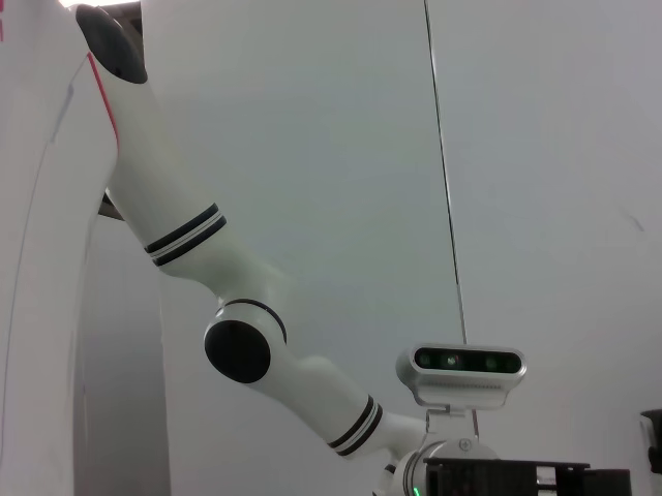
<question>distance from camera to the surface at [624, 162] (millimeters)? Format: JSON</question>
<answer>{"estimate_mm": 838}</answer>
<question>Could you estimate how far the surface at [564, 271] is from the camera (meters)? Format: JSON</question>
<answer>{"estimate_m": 0.843}</answer>
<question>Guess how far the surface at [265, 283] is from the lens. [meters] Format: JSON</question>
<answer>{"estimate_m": 0.589}</answer>
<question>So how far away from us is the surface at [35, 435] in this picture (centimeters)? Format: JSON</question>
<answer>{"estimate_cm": 29.5}</answer>
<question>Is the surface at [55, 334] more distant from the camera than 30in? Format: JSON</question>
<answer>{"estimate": false}</answer>
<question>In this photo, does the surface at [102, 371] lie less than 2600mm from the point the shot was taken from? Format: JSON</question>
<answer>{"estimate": true}</answer>
